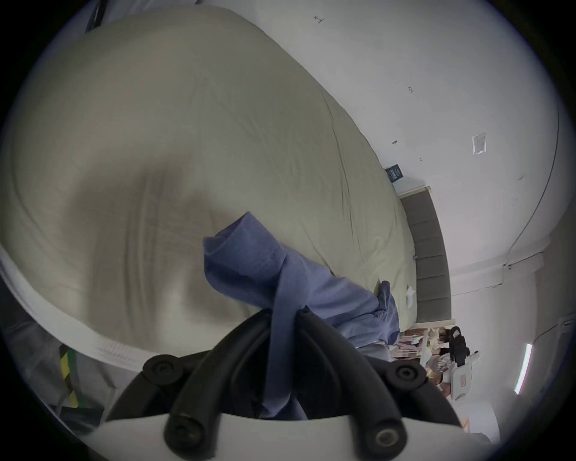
the surface at <188, 340> z distance from camera: 133 mm
Euclidean distance the surface at <386, 126> to the surface at <206, 344>: 1378 mm
the surface at <206, 344> depth: 144 mm
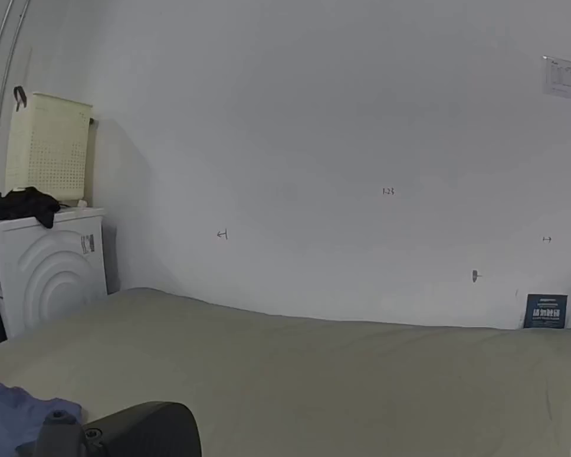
the surface at <505, 419> z distance from camera: 496 mm
Euclidean distance the surface at <114, 167> to the surface at <188, 378>: 1185 mm
the surface at <188, 378> depth: 754 mm
